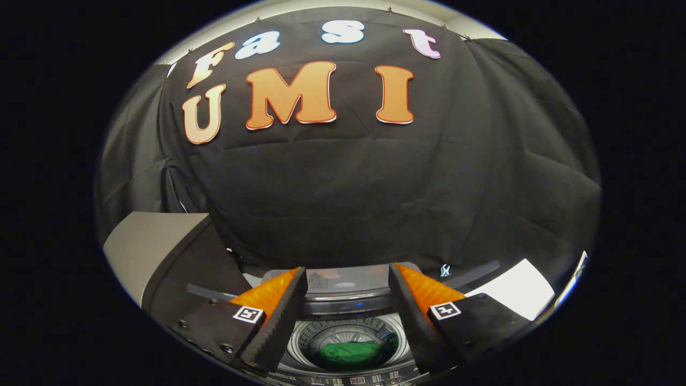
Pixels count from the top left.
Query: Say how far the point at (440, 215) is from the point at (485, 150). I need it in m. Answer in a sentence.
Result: A straight line from the point at (440, 215) to the point at (485, 150) would be 0.455 m long.
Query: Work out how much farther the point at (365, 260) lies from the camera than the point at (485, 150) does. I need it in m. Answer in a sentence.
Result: The depth gap between the point at (485, 150) and the farther point at (365, 260) is 0.321 m.
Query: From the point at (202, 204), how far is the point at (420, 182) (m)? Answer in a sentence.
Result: Going straight from the point at (202, 204) to the point at (420, 182) covers 1.246 m.
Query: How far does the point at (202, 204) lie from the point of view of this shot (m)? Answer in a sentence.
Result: Judging by eye, the point at (202, 204) is 0.821 m from the camera.
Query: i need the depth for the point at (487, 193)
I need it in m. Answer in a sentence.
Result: The z-distance from the camera to the point at (487, 193) is 0.684 m.
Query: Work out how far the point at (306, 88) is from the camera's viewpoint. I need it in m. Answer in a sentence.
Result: The range from the camera to the point at (306, 88) is 0.547 m.
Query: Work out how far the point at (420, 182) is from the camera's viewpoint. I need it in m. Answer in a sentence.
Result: The distance between the lens and the point at (420, 182) is 0.739 m.
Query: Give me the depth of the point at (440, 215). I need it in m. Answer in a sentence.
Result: Looking through the camera, the point at (440, 215) is about 0.801 m away.
